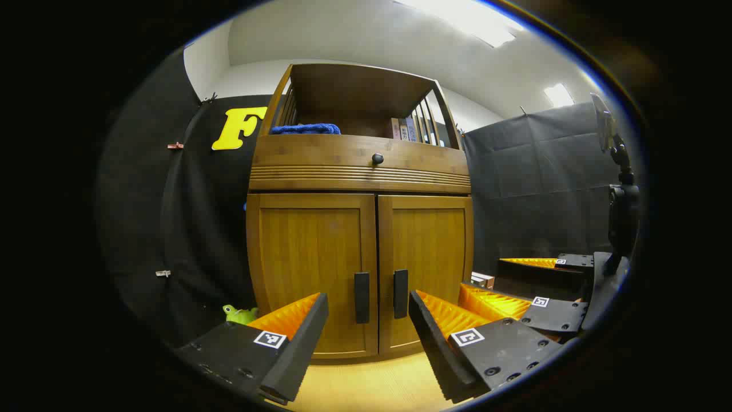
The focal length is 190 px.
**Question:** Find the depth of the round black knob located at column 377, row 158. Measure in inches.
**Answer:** About 15 inches

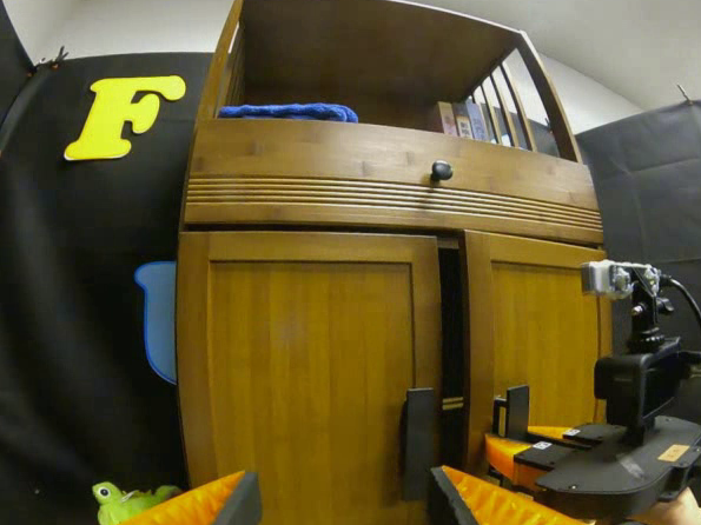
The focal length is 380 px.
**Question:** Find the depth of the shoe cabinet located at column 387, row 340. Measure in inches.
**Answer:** About 15 inches

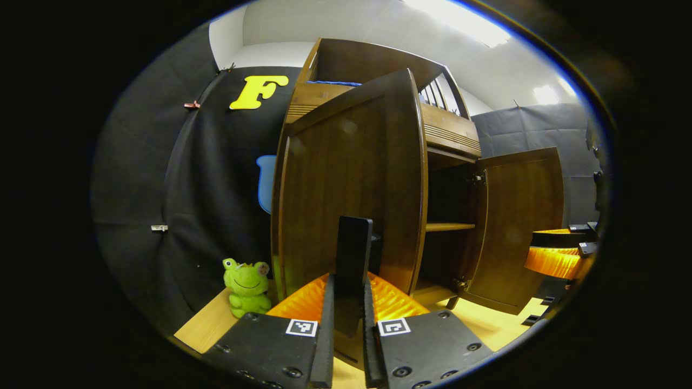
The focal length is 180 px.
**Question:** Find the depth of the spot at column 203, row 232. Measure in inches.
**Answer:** About 24 inches

